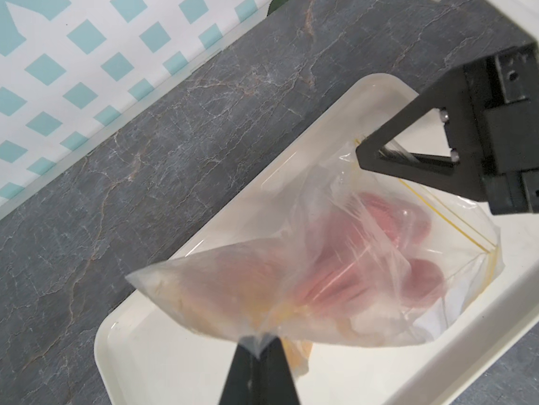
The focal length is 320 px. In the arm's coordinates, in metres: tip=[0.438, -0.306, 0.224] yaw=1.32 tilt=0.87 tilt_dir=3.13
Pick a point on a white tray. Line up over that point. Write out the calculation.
White tray: at (191, 394)
Spot straight below the gripper: (321, 326)
Error right in the picture: about -0.123 m
Error up in the picture: about -0.054 m
Picture right, in the arm's axes = (cos(yaw), sin(yaw)) = (cos(1.32), sin(1.32)) = (0.248, 0.969)
Picture up, in the arm's axes = (-sin(yaw), cos(yaw)) = (-0.969, 0.248)
Move = error right * picture right + error up * picture up = -0.123 * (0.248, 0.969) + (-0.054) * (-0.969, 0.248) = (0.022, -0.133) m
New position = tip + move = (0.438, -0.306) + (0.022, -0.133) = (0.460, -0.439) m
Distance to move = sqrt(0.022^2 + (-0.133)^2) = 0.135 m
Already lined up (within 0.02 m)? 0.135 >= 0.02, so no
